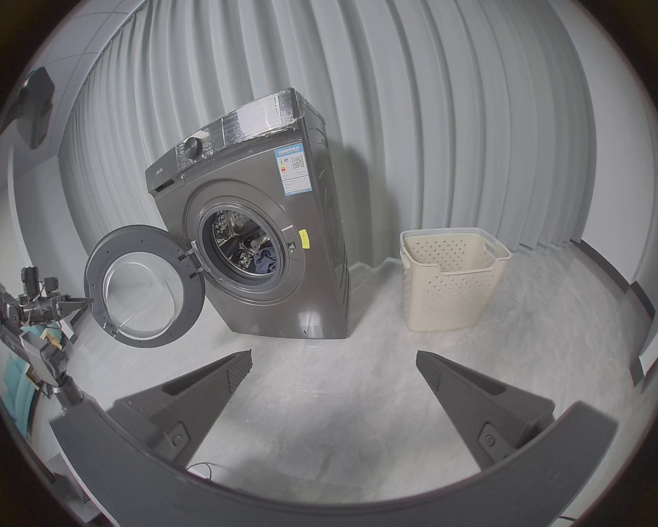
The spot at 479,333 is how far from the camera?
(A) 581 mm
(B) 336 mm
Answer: (A) 581 mm
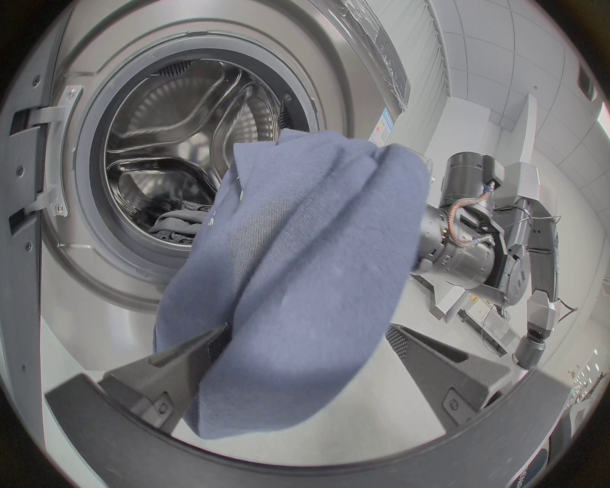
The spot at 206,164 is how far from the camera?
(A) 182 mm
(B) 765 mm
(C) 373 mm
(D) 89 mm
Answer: (C) 373 mm
